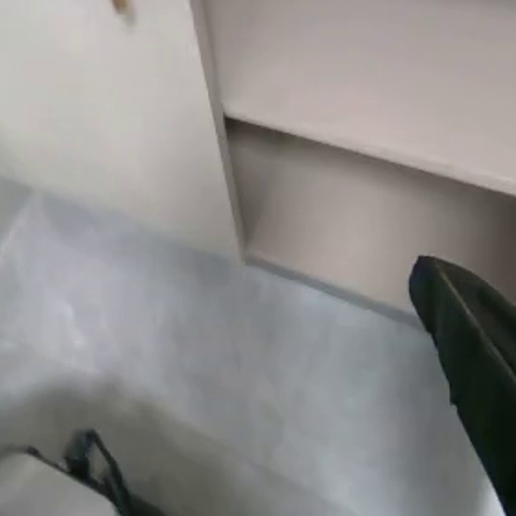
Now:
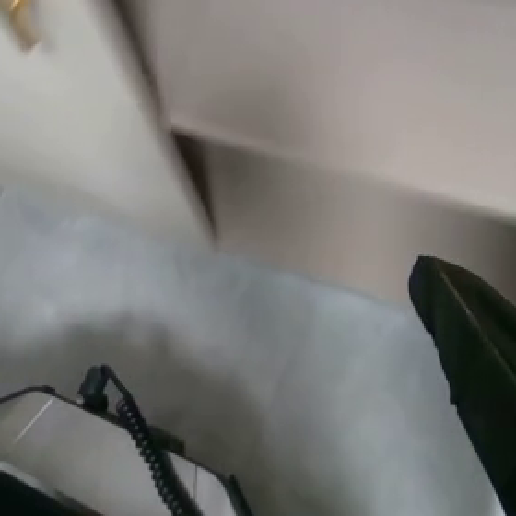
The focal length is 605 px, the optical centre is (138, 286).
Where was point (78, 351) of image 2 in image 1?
[67, 407]
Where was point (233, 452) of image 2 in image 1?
out of view
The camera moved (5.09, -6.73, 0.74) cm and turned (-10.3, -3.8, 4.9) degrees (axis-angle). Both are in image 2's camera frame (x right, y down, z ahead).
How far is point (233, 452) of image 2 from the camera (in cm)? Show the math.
Match in image 1: out of view, so can't triangulate
Depth by eye ≈ 84.3 cm
